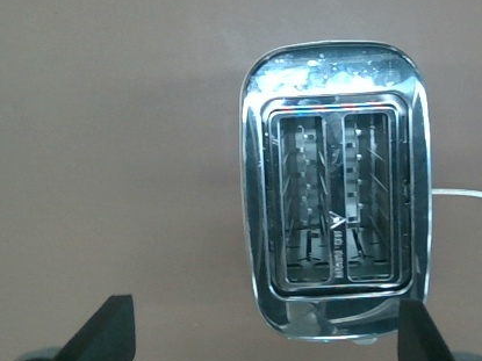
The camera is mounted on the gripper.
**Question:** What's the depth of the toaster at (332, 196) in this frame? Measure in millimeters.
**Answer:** Approximately 369 millimeters

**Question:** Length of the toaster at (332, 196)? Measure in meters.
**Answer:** Approximately 0.246 meters

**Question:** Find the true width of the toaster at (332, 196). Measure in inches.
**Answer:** Approximately 6.1 inches

